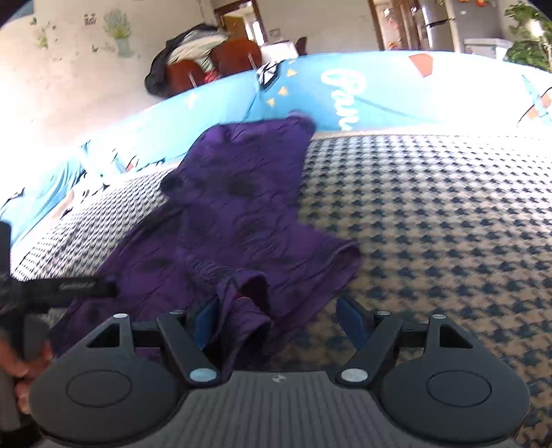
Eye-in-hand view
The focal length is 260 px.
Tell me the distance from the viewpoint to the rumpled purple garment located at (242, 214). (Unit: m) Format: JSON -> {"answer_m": 0.272}
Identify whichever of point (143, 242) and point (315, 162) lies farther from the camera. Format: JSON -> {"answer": "point (315, 162)"}
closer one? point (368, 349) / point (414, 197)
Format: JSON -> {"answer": "point (368, 349)"}
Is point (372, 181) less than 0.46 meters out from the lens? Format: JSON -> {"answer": true}
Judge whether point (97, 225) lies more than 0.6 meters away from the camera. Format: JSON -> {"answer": false}
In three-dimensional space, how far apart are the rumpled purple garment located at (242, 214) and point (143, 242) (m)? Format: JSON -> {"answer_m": 0.157}
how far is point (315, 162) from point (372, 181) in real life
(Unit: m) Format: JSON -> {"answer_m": 0.106}
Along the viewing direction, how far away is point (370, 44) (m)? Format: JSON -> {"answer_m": 2.901}
